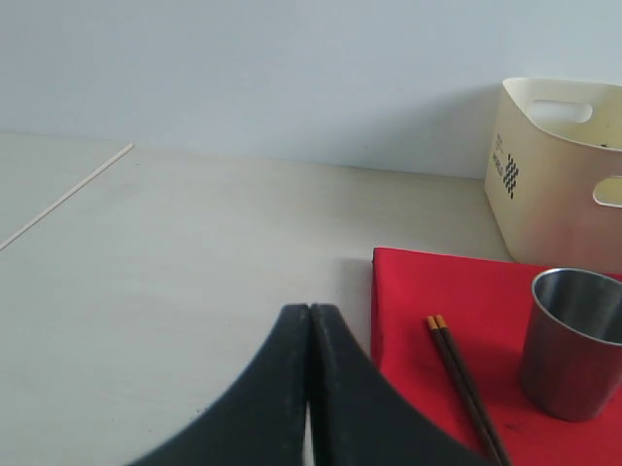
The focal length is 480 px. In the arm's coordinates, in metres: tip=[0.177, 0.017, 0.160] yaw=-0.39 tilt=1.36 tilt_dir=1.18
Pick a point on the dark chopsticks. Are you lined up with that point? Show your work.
Dark chopsticks: at (467, 389)
Where the gripper would land if lowered vertically: below the picture
Gap right in the picture ≈ 0.112 m
Gap up in the picture ≈ 0.129 m
Picture right, in the arm's axes = (cos(yaw), sin(yaw)) = (cos(-0.39), sin(-0.39)) = (0.925, -0.380)
Picture up, in the arm's axes = (-sin(yaw), cos(yaw)) = (0.380, 0.925)
Move = gap right × picture right + gap up × picture up = 0.112 × (0.925, -0.380) + 0.129 × (0.380, 0.925) = (0.153, 0.077) m
Goal = tip + move = (0.177, 0.017) + (0.153, 0.077) = (0.330, 0.094) m
Length of the move = √(0.153² + 0.077²) = 0.171 m
Lined up (within 0.02 m)? 0.171 ≥ 0.02, so no
